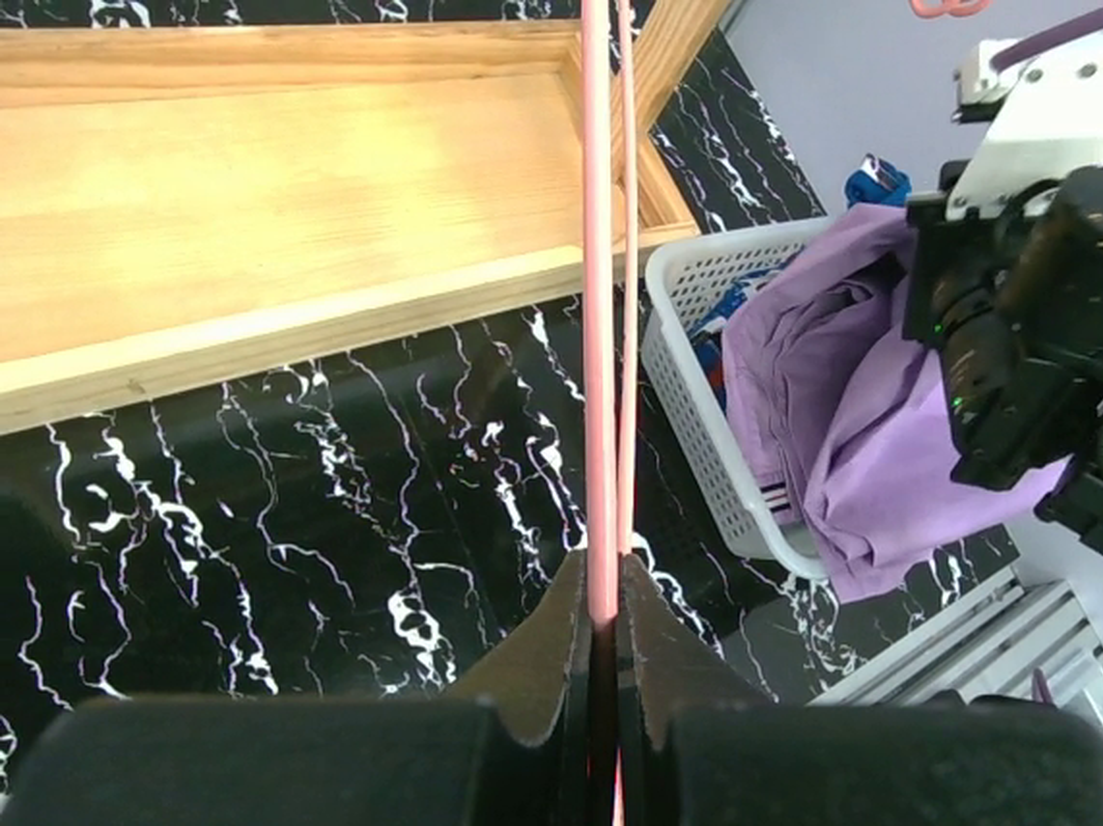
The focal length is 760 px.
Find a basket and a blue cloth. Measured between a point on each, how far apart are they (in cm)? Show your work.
Basket: pixel (688, 275), depth ≈ 57.2 cm
Blue cloth: pixel (877, 184), depth ≈ 61.9 cm
Gap in the image plane ≈ 18.4 cm
Depth gap = 61.9 − 57.2 = 4.7 cm
Total distance = √(gap in the image plane² + depth gap²) = √(18.4² + 4.7²) = 19.0 cm
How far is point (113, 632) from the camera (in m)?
0.416
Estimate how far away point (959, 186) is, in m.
0.349
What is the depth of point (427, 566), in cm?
50.1
